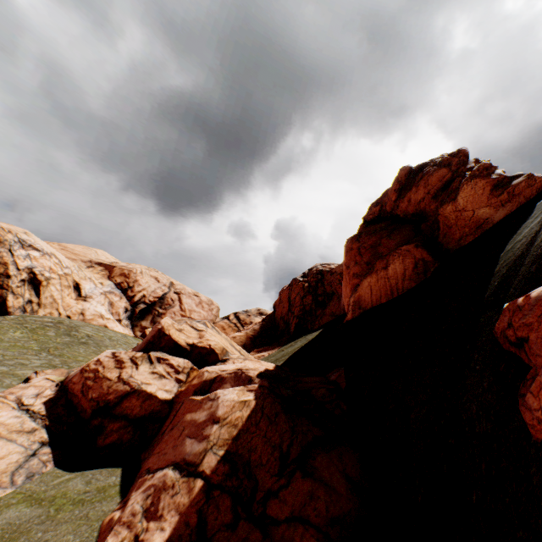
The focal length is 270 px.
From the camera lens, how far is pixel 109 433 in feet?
40.1

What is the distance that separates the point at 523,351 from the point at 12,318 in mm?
41798

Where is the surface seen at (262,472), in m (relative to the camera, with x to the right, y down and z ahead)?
(-0.25, 5.75, 7.71)

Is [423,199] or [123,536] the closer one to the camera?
[123,536]

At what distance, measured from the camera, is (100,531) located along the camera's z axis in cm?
749

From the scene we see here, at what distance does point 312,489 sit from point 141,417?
354 inches

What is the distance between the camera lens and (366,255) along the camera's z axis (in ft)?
60.7

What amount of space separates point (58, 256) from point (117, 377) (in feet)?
124

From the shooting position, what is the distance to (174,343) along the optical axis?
56.9 feet

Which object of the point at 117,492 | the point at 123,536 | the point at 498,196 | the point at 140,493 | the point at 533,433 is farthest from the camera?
the point at 498,196

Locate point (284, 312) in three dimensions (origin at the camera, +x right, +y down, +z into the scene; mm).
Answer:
(1971, 6167, 40688)

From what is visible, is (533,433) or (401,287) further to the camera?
(401,287)

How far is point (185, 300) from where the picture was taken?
65.1 metres

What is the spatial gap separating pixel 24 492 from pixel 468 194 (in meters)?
21.4

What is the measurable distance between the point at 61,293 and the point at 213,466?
142ft

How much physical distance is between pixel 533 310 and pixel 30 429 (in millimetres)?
17475

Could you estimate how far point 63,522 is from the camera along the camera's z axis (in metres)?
7.95

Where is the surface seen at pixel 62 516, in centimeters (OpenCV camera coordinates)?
(-636, 746, 825)

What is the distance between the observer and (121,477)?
10.3 metres

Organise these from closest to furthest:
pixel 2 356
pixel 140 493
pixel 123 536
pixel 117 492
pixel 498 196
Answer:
1. pixel 123 536
2. pixel 140 493
3. pixel 117 492
4. pixel 498 196
5. pixel 2 356

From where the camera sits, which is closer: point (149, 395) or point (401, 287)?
point (149, 395)

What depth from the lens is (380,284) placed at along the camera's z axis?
54.7ft

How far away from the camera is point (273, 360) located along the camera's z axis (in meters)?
24.1
